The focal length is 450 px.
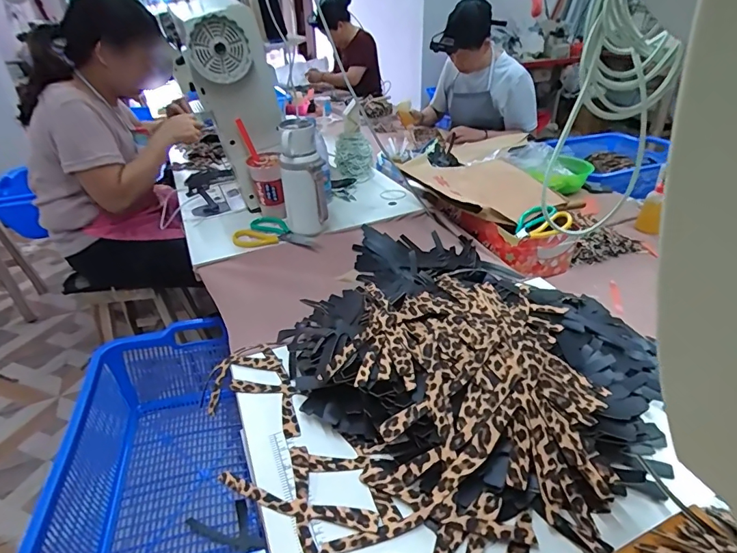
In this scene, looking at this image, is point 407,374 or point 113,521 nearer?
point 407,374

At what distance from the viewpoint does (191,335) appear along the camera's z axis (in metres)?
0.959

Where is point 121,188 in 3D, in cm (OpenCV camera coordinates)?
(-62.2, -22.1, 112.7)

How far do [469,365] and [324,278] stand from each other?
0.404 metres

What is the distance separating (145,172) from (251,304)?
1.869ft

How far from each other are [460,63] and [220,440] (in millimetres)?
1557

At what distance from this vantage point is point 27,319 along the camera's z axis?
6.526ft

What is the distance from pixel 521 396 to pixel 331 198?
0.768 metres

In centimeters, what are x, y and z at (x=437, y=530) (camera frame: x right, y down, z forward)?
(6.3, 23.2, 41.0)

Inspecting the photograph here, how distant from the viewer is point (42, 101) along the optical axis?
1.114m

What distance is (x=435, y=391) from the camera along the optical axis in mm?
467

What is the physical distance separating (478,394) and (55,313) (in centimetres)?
220.7

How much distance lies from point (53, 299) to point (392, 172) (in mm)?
1783

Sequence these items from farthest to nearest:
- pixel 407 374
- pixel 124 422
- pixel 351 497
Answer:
pixel 124 422, pixel 407 374, pixel 351 497

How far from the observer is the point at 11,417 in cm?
151.9

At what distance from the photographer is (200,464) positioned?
0.857m

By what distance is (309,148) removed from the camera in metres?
0.843

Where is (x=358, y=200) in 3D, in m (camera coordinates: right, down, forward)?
(-0.024, -0.184, 1.091)

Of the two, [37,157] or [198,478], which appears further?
[37,157]

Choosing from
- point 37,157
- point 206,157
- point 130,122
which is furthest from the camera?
point 206,157

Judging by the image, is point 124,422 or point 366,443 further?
point 124,422

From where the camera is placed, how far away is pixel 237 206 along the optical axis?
3.611ft

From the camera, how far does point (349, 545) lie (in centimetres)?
40.5
